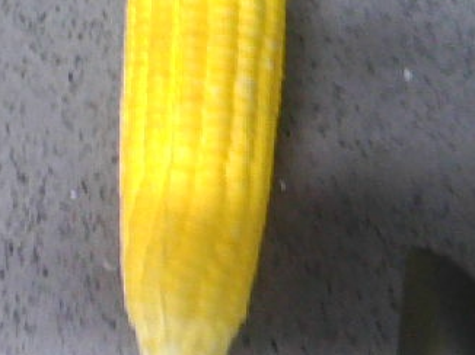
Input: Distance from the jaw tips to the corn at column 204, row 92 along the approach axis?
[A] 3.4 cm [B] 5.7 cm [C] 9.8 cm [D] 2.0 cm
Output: C
